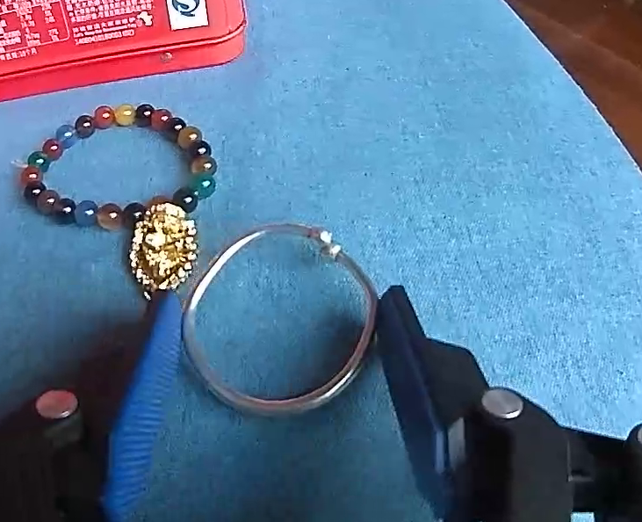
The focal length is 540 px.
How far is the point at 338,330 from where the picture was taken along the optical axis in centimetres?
13.4

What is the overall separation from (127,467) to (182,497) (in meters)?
0.042

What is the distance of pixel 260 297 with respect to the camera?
14.0 cm

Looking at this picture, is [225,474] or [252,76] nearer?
[225,474]

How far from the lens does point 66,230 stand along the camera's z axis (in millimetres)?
153

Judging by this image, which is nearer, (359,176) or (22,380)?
(22,380)

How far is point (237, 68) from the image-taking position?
20.7cm

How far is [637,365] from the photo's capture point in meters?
0.125

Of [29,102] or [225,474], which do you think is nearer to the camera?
[225,474]

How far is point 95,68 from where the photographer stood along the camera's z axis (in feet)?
0.648

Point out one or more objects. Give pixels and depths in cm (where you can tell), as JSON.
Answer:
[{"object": "blue-covered bench", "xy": [454, 122], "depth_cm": 18.6}, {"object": "multicoloured bead bracelet", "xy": [121, 158]}, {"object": "thin silver bangle", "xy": [278, 315]}]

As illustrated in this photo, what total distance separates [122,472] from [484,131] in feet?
0.531

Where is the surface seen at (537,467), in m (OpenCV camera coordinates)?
(0.028, 0.028, 0.063)

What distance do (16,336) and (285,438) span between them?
0.077 meters

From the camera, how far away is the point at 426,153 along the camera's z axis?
0.574 feet

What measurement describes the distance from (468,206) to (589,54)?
132.6cm

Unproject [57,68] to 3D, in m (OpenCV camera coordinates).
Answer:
(-0.108, -0.076, 0.192)

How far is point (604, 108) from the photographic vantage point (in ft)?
3.475
